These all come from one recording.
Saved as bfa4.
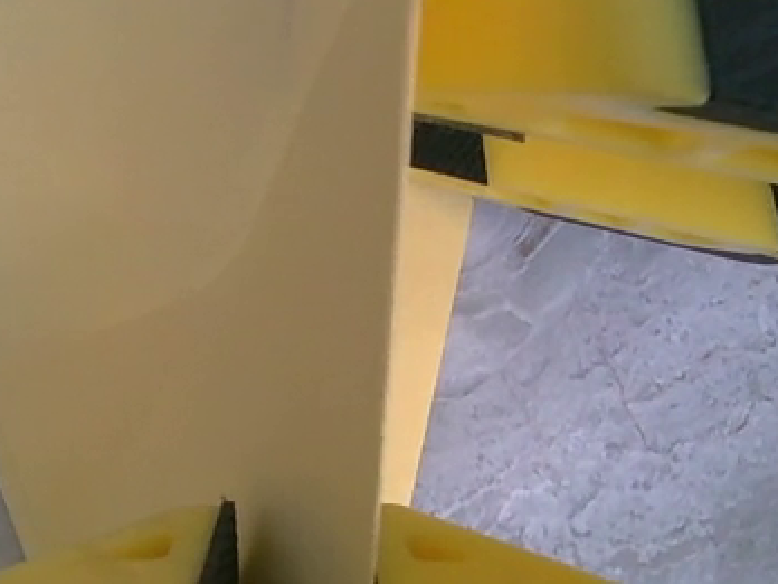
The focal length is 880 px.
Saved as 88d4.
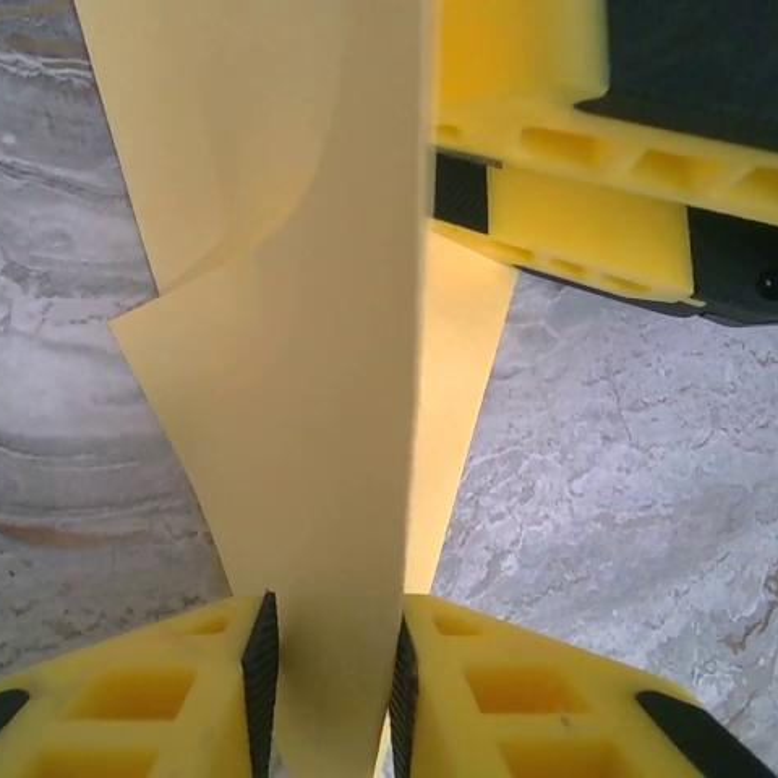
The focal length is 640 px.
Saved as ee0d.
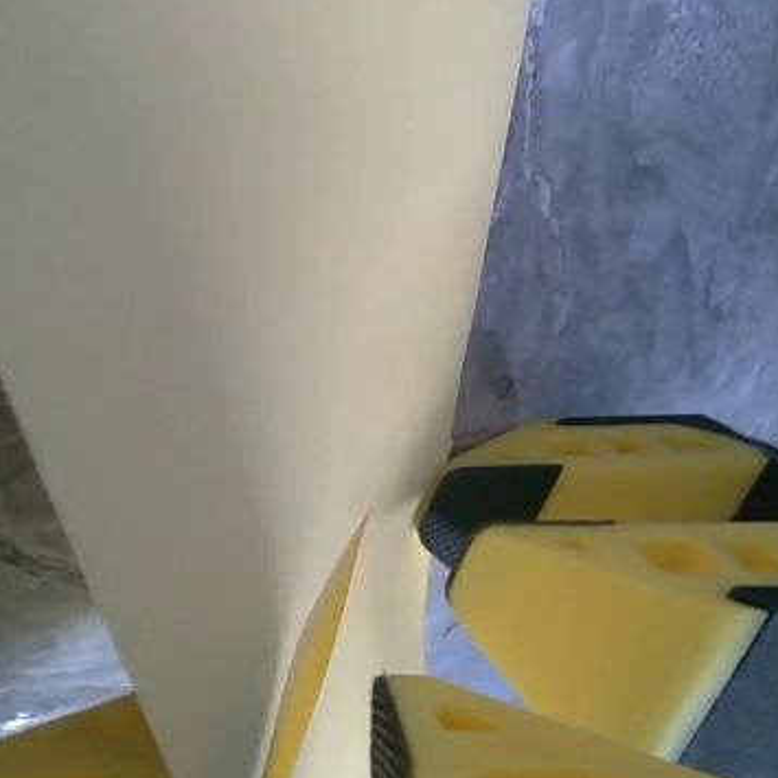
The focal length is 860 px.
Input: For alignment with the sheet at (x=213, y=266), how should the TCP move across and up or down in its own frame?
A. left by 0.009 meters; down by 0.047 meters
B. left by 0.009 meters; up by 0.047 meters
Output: B. left by 0.009 meters; up by 0.047 meters
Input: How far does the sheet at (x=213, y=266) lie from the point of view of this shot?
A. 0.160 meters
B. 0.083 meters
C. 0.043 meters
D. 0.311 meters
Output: B. 0.083 meters
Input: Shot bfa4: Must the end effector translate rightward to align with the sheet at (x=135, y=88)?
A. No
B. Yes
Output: A. No
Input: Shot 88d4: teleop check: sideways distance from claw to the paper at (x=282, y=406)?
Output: left by 0.008 meters
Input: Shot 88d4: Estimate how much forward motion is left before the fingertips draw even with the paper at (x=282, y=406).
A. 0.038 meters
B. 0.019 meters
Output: B. 0.019 meters
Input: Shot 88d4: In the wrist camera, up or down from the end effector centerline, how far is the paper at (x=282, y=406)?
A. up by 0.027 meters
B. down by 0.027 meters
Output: A. up by 0.027 meters
